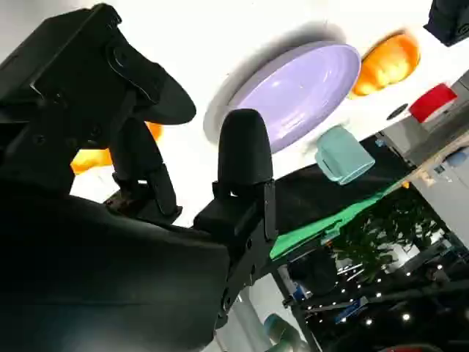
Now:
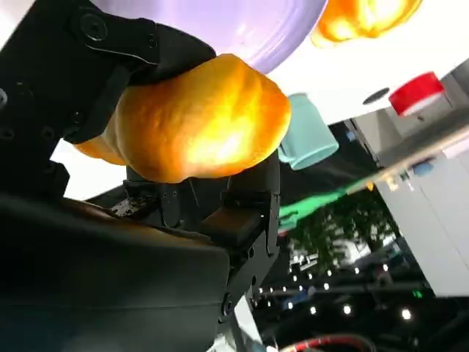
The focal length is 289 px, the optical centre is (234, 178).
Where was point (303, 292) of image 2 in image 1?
[355, 305]
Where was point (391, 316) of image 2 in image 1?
[457, 319]
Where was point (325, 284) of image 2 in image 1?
[377, 292]
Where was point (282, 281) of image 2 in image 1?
[330, 296]
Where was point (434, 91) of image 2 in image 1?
[447, 99]
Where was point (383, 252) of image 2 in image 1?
[433, 250]
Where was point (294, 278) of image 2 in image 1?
[343, 290]
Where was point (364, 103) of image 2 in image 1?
[388, 118]
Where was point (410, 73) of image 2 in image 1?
[423, 89]
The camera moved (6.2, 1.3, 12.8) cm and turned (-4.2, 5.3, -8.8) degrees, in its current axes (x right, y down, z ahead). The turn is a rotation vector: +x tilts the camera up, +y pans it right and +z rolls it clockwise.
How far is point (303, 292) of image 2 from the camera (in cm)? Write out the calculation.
In image 1: (355, 305)
Lens distortion: small
Corrected for the turn = (355, 305) rotated by (4.2, -5.3, 8.8) degrees = (304, 291)
Parallax in x = 304 − 303 = 1 px, too small to triangulate
Depth ≈ 480.1 cm
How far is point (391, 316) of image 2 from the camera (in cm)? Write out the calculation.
In image 1: (457, 319)
Lens distortion: small
Corrected for the turn = (457, 319) rotated by (4.2, -5.3, 8.8) degrees = (391, 314)
Parallax in y = 314 − 316 = -2 px, too small to triangulate
Depth ≈ 430.9 cm
